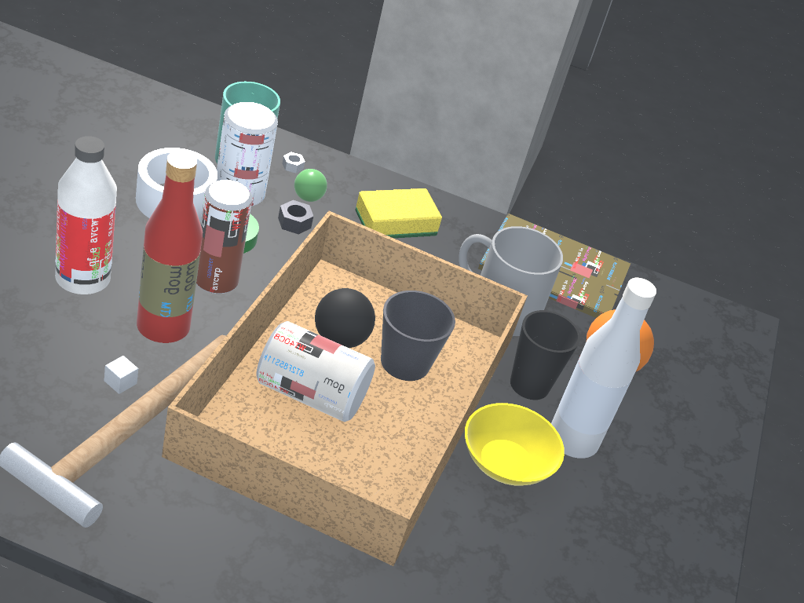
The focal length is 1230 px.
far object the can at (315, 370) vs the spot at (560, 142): the spot at (560, 142)
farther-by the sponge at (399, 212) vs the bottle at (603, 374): 30 cm
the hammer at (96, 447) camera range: 122 cm
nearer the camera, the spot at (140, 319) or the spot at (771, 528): the spot at (140, 319)
